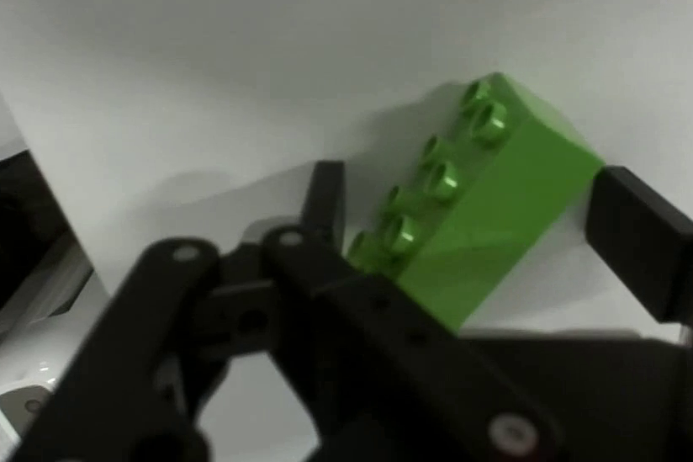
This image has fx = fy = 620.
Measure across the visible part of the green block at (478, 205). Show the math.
Real span ≈ 3.3 cm
Opposite edges: (419, 161), (532, 246)
Apparent span = √((532 - 419)² + (246 - 161)²) = 141 px
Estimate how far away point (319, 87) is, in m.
0.147
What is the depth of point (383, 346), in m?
0.084
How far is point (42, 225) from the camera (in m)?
0.922
